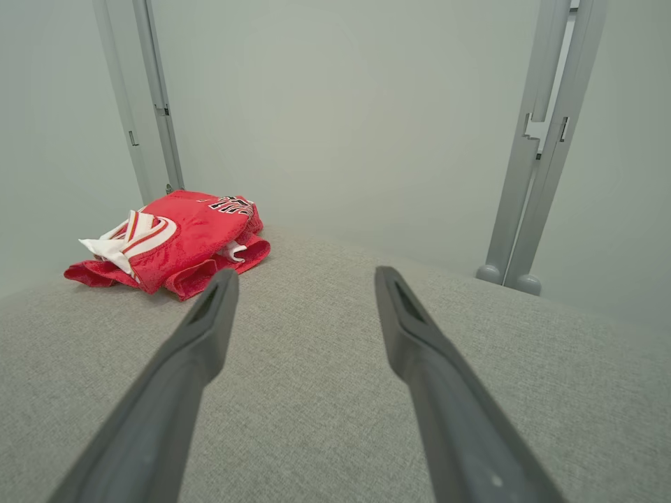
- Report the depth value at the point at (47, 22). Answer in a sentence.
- The estimated depth of the point at (47, 22) from the camera is 58.6 cm.
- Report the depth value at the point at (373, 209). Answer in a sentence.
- The estimated depth of the point at (373, 209) from the camera is 75.5 cm.
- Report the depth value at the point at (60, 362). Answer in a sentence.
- The estimated depth of the point at (60, 362) from the camera is 25.0 cm.
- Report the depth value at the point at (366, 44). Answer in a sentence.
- The estimated depth of the point at (366, 44) from the camera is 63.1 cm.
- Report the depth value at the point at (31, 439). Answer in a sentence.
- The estimated depth of the point at (31, 439) from the camera is 19.5 cm.
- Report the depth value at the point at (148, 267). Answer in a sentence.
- The estimated depth of the point at (148, 267) from the camera is 30.3 cm.
